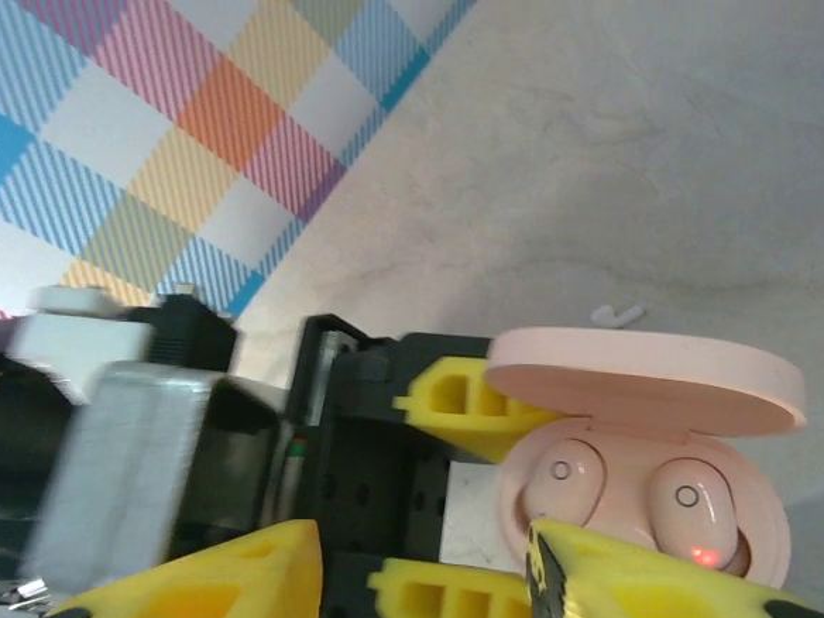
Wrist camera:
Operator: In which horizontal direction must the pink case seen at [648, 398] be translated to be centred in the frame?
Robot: left
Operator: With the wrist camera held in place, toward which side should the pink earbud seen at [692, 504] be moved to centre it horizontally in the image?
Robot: left
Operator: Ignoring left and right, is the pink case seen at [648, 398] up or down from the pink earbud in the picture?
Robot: up
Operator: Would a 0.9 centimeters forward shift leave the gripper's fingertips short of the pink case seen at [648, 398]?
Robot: yes
